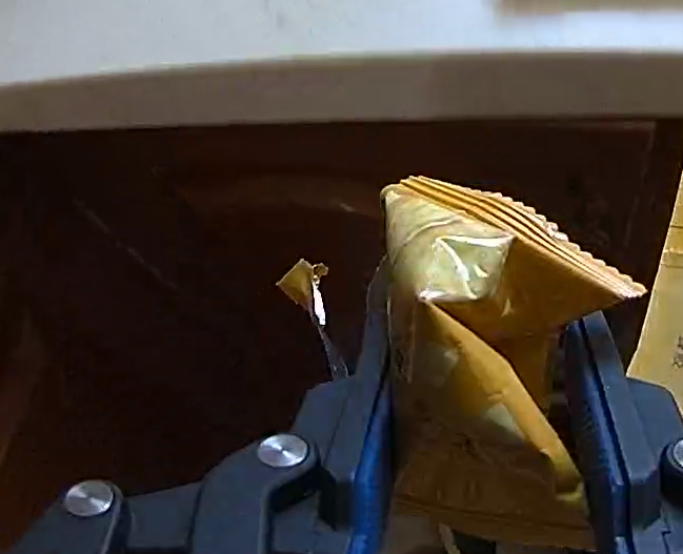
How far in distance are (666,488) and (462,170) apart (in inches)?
9.53

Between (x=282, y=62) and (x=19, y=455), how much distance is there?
31.1 cm

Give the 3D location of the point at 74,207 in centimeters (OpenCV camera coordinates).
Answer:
(-18.7, -4.1, 42.4)

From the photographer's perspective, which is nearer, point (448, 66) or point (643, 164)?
point (448, 66)

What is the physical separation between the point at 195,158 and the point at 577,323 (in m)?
0.274

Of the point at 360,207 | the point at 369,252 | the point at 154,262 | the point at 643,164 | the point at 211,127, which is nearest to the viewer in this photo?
the point at 643,164

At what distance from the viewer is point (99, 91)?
27.8 centimetres

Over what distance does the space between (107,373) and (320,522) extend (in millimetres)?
444

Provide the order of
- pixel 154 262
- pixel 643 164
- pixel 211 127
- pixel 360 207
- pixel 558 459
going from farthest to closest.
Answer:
pixel 154 262
pixel 360 207
pixel 211 127
pixel 643 164
pixel 558 459

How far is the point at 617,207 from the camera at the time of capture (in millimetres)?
299

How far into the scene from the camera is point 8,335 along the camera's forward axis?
0.373 metres

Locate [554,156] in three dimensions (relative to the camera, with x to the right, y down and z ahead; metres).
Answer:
(0.093, -0.052, 0.270)

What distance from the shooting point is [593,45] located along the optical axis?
20.7 centimetres

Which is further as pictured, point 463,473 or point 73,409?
point 73,409

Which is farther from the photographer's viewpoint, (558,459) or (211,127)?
(211,127)

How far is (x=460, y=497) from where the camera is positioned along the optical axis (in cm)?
10.2

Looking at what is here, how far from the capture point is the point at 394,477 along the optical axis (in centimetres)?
10.1

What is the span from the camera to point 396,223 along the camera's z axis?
0.107 metres

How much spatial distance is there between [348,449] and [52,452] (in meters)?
0.403

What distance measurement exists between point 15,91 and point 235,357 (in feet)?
1.462

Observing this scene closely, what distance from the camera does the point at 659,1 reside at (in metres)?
0.205

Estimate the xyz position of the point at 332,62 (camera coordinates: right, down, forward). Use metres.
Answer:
(-0.005, -0.080, 0.236)

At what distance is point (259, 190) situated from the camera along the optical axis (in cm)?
36.3
